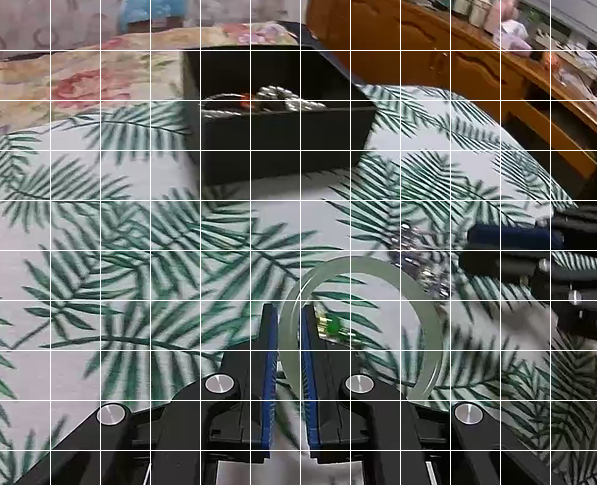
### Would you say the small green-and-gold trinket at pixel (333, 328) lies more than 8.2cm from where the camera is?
yes

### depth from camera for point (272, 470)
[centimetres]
13.5cm

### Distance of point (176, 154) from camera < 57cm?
yes

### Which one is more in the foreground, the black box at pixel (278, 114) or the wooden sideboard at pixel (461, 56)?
the black box

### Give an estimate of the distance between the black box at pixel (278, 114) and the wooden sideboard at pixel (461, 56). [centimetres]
132.4cm

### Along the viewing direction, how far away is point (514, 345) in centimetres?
19.7cm

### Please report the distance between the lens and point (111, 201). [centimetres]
21.5cm

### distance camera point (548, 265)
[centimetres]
14.2cm

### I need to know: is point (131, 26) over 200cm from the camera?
no

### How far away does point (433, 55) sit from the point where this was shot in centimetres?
127.0cm

